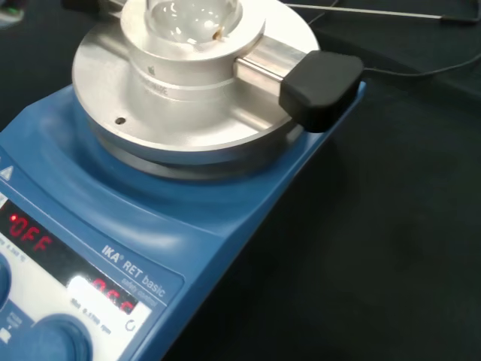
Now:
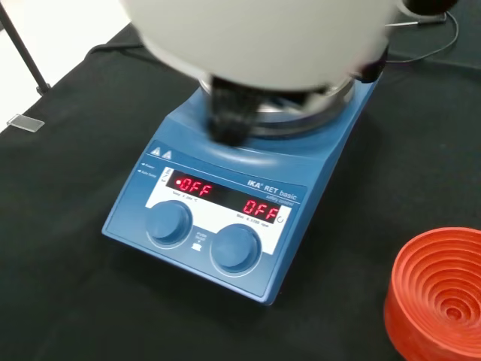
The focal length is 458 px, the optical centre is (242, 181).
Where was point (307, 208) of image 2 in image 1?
[176, 315]
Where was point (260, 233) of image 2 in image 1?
[95, 342]
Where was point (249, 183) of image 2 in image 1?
[104, 250]
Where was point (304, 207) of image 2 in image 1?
[171, 313]
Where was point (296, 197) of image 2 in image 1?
[164, 293]
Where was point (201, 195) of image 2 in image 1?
[33, 251]
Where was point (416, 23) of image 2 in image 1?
[439, 18]
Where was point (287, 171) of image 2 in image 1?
[164, 244]
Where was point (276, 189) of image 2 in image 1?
[139, 272]
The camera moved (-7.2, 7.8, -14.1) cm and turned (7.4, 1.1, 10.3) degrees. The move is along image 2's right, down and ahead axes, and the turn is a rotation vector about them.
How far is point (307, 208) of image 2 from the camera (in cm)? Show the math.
In image 1: (176, 315)
Lens distortion: small
With the camera's turn undone = (176, 315) rotated by (-7.4, -1.1, -10.3) degrees = (195, 393)
Disparity in y = 393 - 208 = 185 px
Pixels from centre = 393 - 181 = 212 px
Depth = (focal length × move down - pixels from centre × move ahead) / disparity = (458 × 7.8 - 212 × (-14.1)) / 185 = (3572.4 - (-2989.2)) / 185 = 6561.6 / 185 = 35.5 cm
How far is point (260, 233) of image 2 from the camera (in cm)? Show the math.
In image 1: (95, 342)
Lens distortion: small
With the camera's turn undone = (95, 342) rotated by (-7.4, -1.1, -10.3) degrees = (115, 440)
Disparity in y = 440 - 233 = 207 px
Pixels from centre = 440 - 181 = 259 px
Depth = (focal length × move down - pixels from centre × move ahead) / disparity = (458 × 7.8 - 259 × (-14.1)) / 207 = (3572.4 - (-3651.9)) / 207 = 7224.3 / 207 = 34.9 cm
